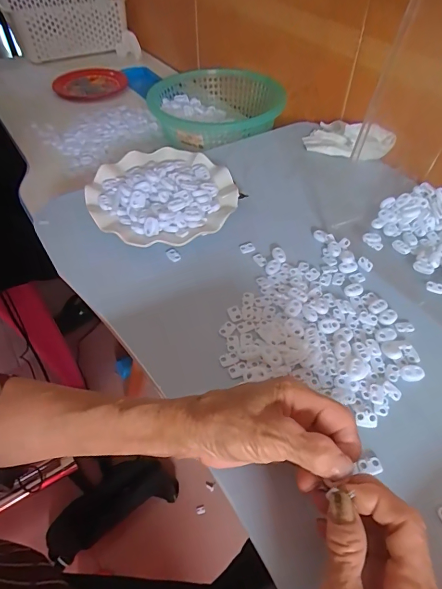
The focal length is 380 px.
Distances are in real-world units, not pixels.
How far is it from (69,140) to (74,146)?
0.077 feet

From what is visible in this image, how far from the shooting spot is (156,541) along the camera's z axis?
88.0cm

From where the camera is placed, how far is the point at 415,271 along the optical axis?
42.1 cm

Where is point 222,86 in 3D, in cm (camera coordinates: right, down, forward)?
(0.4, -41.2, 76.6)

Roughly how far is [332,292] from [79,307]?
108.8cm

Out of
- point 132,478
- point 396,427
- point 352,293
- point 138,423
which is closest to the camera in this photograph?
point 138,423

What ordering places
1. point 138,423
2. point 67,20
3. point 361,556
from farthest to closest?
point 67,20, point 138,423, point 361,556

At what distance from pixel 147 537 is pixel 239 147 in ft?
2.882

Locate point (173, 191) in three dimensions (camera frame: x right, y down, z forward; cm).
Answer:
(-5.8, -12.7, 47.5)

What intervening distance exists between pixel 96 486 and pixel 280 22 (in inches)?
56.76

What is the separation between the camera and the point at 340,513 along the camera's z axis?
212mm

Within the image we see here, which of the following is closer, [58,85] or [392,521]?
[392,521]

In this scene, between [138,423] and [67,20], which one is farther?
[67,20]

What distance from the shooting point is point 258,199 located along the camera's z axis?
51.2cm

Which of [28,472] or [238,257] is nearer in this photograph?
[238,257]

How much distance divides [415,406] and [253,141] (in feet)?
1.538

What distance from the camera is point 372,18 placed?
1.672 feet

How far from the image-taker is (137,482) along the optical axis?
35.05 inches

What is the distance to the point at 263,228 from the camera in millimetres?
477

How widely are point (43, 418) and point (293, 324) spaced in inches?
9.07

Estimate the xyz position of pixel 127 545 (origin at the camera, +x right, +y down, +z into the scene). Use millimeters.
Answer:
(-216, 582, 874)

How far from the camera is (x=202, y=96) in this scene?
0.787m

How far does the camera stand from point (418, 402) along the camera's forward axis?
332 millimetres
